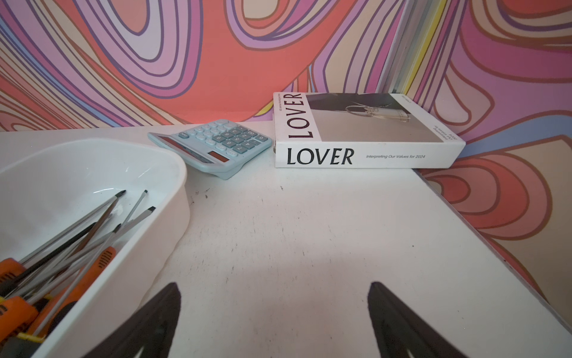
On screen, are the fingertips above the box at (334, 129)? No.
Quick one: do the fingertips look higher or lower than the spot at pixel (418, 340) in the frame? Higher.
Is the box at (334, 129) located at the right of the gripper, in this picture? Yes.
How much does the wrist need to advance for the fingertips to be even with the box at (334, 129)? 23.7 cm.
